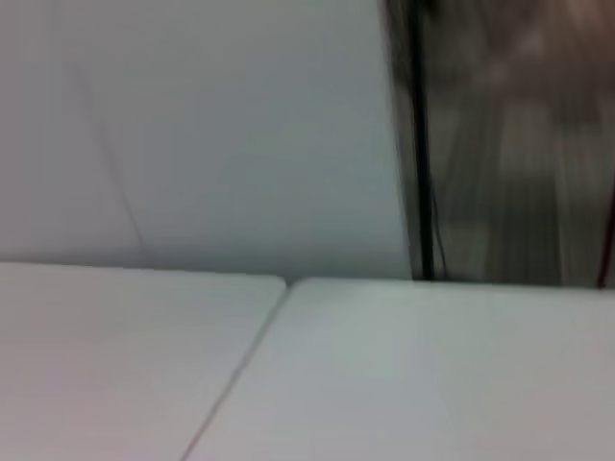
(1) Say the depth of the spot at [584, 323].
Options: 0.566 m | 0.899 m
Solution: 0.566 m
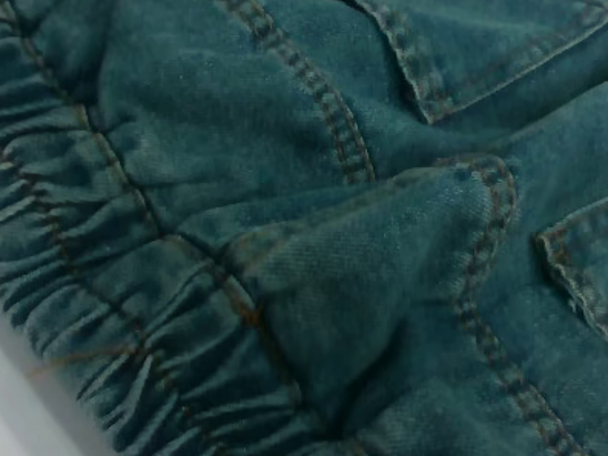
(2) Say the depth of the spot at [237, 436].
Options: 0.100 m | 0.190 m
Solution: 0.190 m
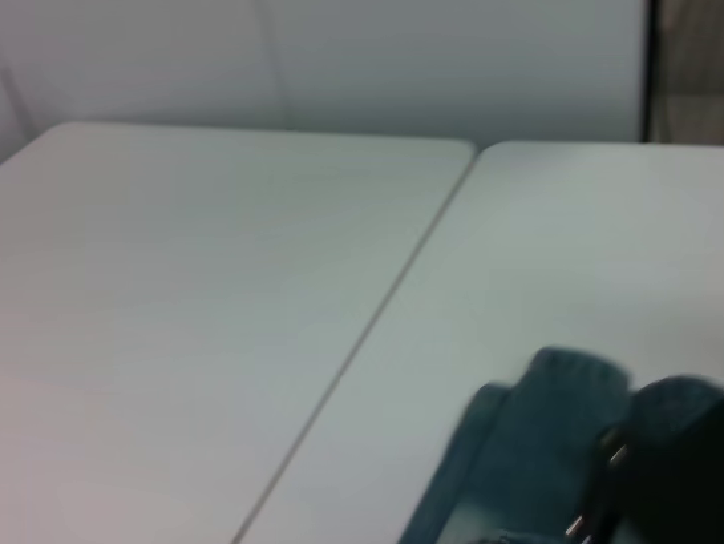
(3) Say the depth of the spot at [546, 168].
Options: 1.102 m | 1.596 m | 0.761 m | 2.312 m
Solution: 0.761 m
